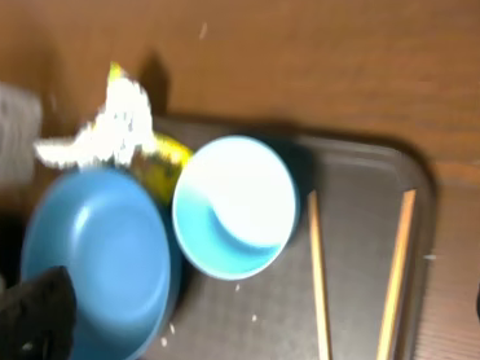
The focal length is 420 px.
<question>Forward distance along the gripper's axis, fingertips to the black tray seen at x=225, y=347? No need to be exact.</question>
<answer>Approximately 22 cm.</answer>
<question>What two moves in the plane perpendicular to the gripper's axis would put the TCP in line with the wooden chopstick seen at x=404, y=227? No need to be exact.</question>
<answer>Right: 11 cm and down: 14 cm.</answer>
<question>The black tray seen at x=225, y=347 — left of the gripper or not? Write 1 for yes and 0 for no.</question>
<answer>1</answer>
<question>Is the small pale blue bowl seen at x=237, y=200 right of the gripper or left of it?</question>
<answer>Left.</answer>
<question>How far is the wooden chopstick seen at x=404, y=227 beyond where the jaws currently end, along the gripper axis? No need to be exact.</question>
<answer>Approximately 22 cm.</answer>
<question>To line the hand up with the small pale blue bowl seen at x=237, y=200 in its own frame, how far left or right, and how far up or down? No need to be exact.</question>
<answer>Left: 3 cm and down: 15 cm.</answer>
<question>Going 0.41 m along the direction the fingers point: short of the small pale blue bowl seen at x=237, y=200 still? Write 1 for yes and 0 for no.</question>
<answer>0</answer>
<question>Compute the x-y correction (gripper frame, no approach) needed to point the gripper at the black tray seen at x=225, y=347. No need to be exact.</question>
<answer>Left: 4 cm and down: 27 cm.</answer>
